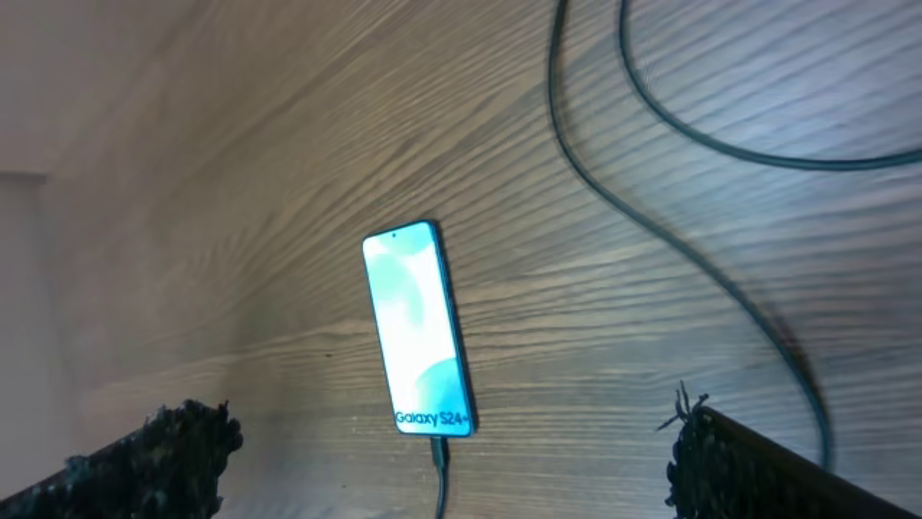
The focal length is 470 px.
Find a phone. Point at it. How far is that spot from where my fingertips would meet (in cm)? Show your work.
Where the fingertips would meet: pixel (455, 429), depth ≈ 9.5 cm
Phone: pixel (405, 260), depth ≈ 35.3 cm
Forward = object depth − fingertip depth = 35.3 − 9.5 = 25.8 cm
Right of the fingertips ≈ -3.8 cm
Down from the fingertips ≈ -3.3 cm
Total distance = √(forward² + right² + down²) = √(25.8² + (-3.8)² + (-3.3)²) = 26.3 cm
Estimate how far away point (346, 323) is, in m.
0.408
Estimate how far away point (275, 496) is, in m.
0.492
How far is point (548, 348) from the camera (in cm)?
30.2
